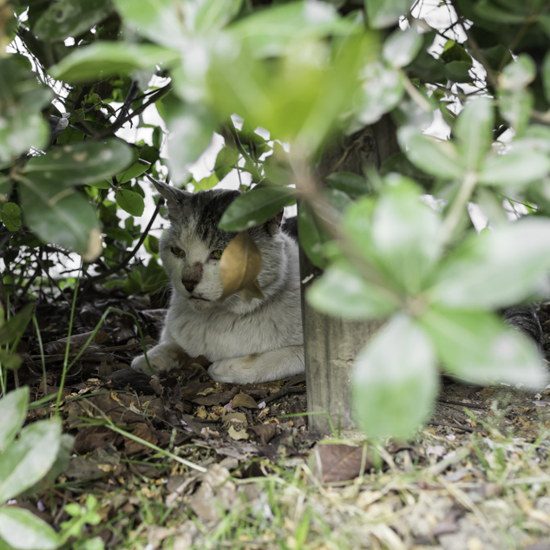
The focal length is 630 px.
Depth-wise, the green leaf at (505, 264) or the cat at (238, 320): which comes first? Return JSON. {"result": "green leaf"}
